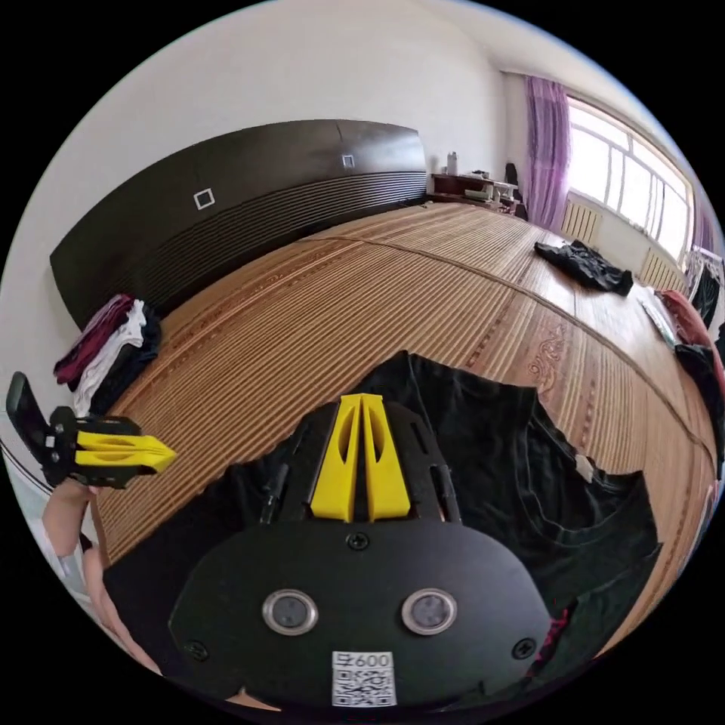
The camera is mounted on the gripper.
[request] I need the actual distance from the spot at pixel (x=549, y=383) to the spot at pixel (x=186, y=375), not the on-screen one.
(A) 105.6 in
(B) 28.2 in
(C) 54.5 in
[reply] B
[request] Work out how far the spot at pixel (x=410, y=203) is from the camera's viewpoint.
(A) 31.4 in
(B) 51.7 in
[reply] B
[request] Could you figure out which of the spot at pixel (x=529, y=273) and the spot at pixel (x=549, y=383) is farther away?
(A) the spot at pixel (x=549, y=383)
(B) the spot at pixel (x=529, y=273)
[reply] B
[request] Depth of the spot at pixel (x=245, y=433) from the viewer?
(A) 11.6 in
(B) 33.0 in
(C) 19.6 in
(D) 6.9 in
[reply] A
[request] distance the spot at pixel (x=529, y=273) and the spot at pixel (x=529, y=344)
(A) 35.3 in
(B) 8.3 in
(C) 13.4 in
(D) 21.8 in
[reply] C
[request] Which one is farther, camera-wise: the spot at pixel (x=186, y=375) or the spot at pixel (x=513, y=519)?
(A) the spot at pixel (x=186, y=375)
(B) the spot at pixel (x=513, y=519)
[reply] A
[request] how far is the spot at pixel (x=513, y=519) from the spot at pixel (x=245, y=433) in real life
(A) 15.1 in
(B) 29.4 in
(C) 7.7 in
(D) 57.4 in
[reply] A
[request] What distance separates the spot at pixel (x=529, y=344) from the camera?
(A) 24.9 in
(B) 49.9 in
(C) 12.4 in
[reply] C
